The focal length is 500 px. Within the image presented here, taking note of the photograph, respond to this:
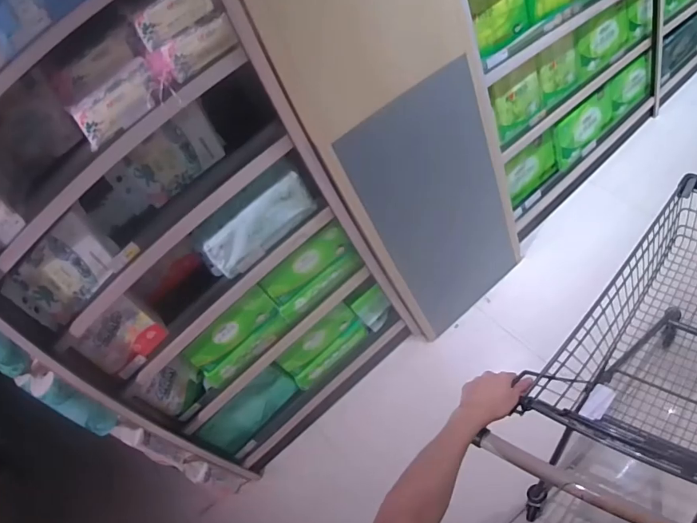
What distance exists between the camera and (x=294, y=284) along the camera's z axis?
1548mm

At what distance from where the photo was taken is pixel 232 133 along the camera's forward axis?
172.2 cm

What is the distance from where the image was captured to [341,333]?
178.9 centimetres

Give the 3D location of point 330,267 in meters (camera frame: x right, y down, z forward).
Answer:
(-0.060, 0.020, 1.586)

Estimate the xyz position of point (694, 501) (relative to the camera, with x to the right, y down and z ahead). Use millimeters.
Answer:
(1018, 829, 1161)

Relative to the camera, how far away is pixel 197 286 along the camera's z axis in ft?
4.78

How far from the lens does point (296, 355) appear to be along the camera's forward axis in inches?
68.91

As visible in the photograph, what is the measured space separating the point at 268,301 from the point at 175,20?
0.87m

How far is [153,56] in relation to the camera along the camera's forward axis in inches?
38.98

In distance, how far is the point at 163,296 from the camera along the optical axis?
4.747ft

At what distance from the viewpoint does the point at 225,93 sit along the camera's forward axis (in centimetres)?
161.6

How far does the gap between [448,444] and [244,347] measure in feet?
3.72

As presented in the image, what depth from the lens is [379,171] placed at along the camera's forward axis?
1308 mm

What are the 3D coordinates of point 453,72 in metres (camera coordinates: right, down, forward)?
(0.266, -0.499, 1.221)
